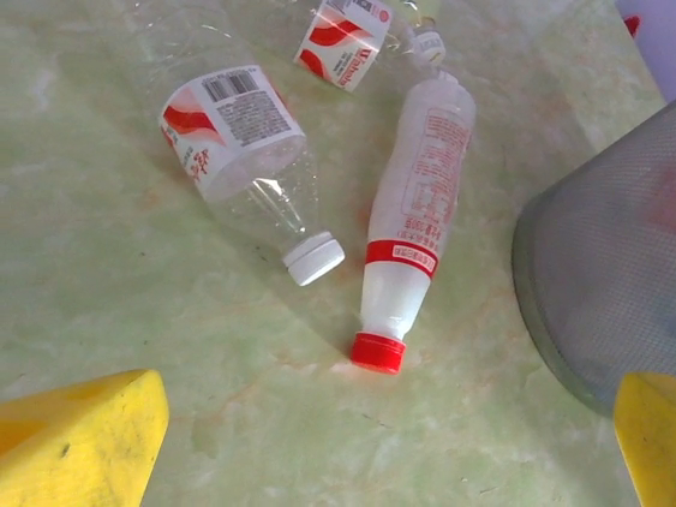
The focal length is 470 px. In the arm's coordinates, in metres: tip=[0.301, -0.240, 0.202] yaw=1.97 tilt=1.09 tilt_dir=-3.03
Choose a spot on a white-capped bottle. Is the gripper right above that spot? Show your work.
White-capped bottle: at (234, 141)
Where the gripper would land: (214, 430)
Offset right in the picture ≈ -0.027 m (measured parallel to the ground, though from here the point appears right of the landing spot)
Offset up in the picture ≈ 0.130 m
Picture right, in the arm's axes = (cos(yaw), sin(yaw)) = (cos(1.97), sin(1.97)) = (-0.389, 0.921)
Picture up, in the arm's axes = (-sin(yaw), cos(yaw)) = (-0.921, -0.389)
Move = offset right × picture right + offset up × picture up = -0.027 × (-0.389, 0.921) + 0.130 × (-0.921, -0.389) = (-0.109, -0.075) m
Goal = tip + move = (0.301, -0.240) + (-0.109, -0.075) = (0.192, -0.315) m
Distance to move = √((-0.109)² + (-0.075)²) = 0.132 m
Lined up (within 0.02 m)? 0.132 ≥ 0.02, so no
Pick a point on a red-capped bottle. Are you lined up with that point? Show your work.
Red-capped bottle: at (411, 219)
Where the gripper would land: (214, 430)
Offset right in the picture ≈ 0.086 m
Offset up in the picture ≈ 0.122 m
Picture right, in the arm's axes = (cos(yaw), sin(yaw)) = (cos(1.97), sin(1.97)) = (-0.389, 0.921)
Picture up, in the arm's axes = (-sin(yaw), cos(yaw)) = (-0.921, -0.389)
Move = offset right × picture right + offset up × picture up = 0.086 × (-0.389, 0.921) + 0.122 × (-0.921, -0.389) = (-0.146, 0.032) m
Goal = tip + move = (0.301, -0.240) + (-0.146, 0.032) = (0.155, -0.208) m
Distance to move = √((-0.146)² + 0.032²) = 0.149 m
Lined up (within 0.02 m)? 0.149 ≥ 0.02, so no
